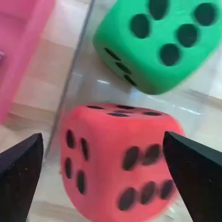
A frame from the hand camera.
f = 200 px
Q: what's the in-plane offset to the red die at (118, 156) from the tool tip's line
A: You'd go 0.3 inches right and 0.8 inches down.
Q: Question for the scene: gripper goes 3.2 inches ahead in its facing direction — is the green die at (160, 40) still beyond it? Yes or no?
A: no
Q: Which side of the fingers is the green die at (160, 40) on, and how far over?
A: About 1.6 inches right.
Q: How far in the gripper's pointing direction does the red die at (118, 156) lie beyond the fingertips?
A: About 0.7 inches, forward only.
